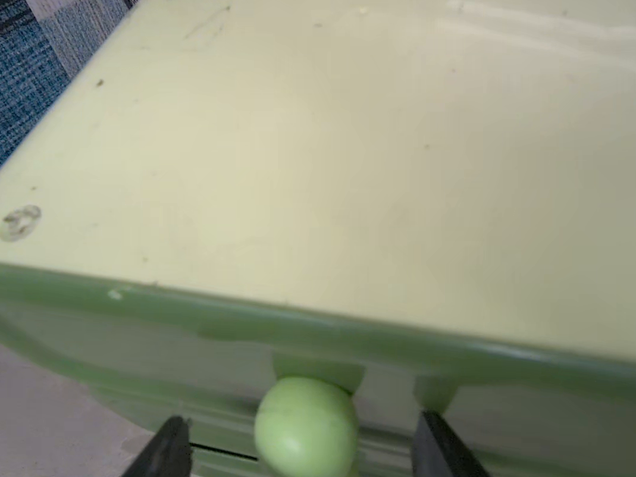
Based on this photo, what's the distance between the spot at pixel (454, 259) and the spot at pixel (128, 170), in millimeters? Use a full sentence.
distance from the spot at pixel (454, 259) to the spot at pixel (128, 170) is roughly 80 mm
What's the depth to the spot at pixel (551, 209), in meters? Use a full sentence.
The z-distance from the camera to the spot at pixel (551, 209) is 0.086 m.
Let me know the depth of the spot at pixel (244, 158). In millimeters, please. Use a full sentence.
The spot at pixel (244, 158) appears at a camera distance of 99 mm.
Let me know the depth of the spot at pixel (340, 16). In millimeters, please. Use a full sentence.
The estimated depth of the spot at pixel (340, 16) from the camera is 130 mm.
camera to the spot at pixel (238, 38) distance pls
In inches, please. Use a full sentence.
In camera coordinates, the spot at pixel (238, 38) has a depth of 5.1 in.
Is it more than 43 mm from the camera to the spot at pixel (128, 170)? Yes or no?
Yes.
